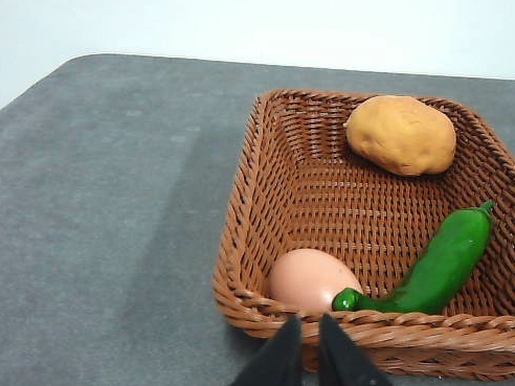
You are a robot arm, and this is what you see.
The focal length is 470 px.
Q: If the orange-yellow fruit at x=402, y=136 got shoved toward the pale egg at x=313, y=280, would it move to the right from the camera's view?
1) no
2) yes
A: 1
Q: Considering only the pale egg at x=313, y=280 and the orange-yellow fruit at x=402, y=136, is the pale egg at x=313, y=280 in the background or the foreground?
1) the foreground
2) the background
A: 1
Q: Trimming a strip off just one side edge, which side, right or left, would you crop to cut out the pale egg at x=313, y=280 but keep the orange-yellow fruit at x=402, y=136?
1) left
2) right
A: 1
